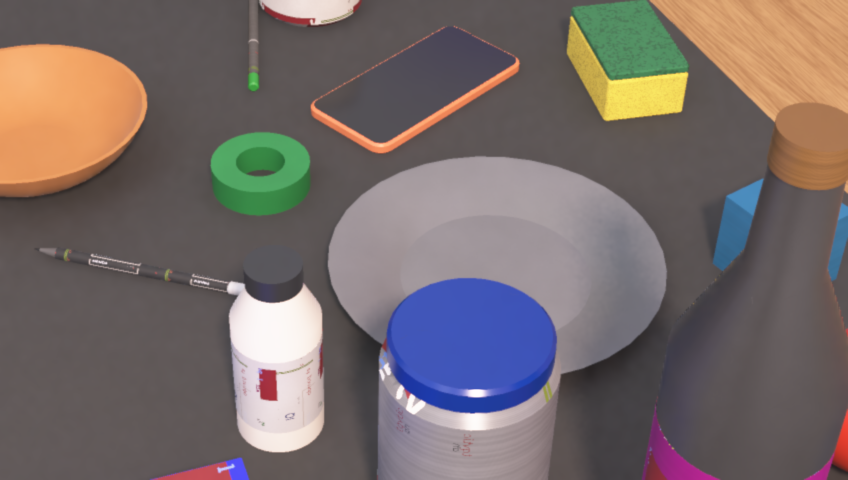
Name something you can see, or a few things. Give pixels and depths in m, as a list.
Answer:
- sponge (627, 60): 1.030 m
- phone (414, 89): 1.053 m

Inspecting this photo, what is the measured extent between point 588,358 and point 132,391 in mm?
257

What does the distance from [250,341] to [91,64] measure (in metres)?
0.350

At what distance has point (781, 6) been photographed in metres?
2.779

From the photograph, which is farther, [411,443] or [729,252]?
[729,252]

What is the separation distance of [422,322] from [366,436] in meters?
0.147

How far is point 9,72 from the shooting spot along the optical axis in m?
1.023

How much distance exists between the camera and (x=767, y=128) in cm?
104.3

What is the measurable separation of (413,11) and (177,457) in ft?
1.560

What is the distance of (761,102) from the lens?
8.320 ft

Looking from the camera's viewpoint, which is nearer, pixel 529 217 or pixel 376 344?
pixel 376 344

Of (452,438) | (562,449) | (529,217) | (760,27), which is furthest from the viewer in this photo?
(760,27)

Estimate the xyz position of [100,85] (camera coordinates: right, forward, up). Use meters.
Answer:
(-0.222, 1.019, 0.106)

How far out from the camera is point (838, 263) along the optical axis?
2.993ft

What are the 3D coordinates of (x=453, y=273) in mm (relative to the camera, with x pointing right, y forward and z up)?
(18, 910, -21)

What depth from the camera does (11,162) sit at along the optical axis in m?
0.982

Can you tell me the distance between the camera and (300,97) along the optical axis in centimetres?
105.6

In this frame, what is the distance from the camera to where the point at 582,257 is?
0.925 meters
